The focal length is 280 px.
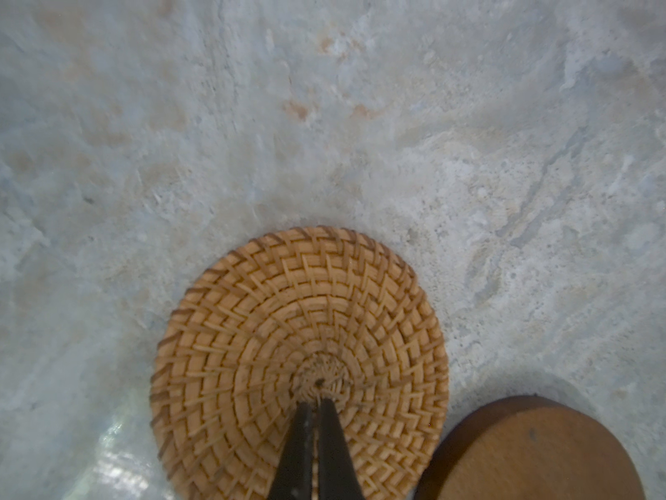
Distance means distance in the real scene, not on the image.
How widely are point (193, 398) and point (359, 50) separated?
5.10 inches

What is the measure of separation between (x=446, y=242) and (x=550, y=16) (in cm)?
11.0

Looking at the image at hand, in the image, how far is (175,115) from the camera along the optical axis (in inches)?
3.55

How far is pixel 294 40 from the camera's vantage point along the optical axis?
0.336 ft

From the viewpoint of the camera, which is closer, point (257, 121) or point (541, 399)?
point (257, 121)

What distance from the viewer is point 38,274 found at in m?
0.078

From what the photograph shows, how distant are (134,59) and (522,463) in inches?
7.65

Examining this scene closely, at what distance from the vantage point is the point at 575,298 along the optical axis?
13.4 cm

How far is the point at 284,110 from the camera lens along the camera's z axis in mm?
100

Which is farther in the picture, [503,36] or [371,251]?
[503,36]

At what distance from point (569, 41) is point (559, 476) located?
0.175 meters

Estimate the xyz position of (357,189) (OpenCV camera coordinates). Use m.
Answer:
(0.009, -0.021, 0.107)

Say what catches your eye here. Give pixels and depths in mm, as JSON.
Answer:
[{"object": "rattan coaster", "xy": [262, 324], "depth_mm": 91}]

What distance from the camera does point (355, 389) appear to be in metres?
0.099

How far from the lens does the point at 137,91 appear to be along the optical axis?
0.286ft

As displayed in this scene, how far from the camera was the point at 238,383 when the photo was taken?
8.8 centimetres

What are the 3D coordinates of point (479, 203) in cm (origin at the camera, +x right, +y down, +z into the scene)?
(6.0, -1.8, 12.2)
